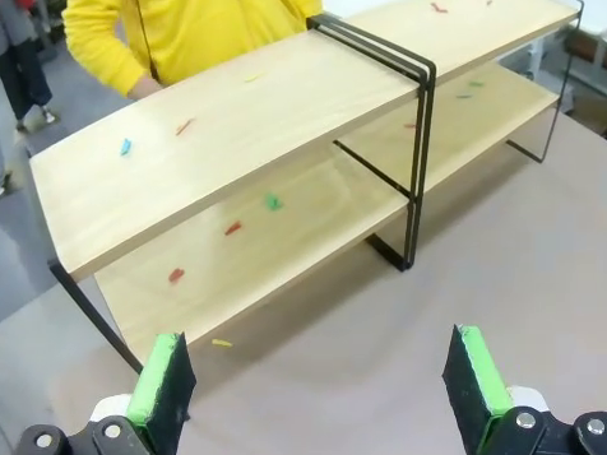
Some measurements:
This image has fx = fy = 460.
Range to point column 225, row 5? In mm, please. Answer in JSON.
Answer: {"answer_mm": 834}
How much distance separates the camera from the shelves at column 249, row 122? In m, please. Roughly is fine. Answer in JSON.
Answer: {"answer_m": 0.44}
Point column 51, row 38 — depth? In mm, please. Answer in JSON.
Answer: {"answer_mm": 3899}
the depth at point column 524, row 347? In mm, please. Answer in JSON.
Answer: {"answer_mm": 607}
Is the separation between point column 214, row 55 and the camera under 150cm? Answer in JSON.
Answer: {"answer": true}
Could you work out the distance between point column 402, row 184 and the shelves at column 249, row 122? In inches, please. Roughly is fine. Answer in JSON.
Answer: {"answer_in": 10}
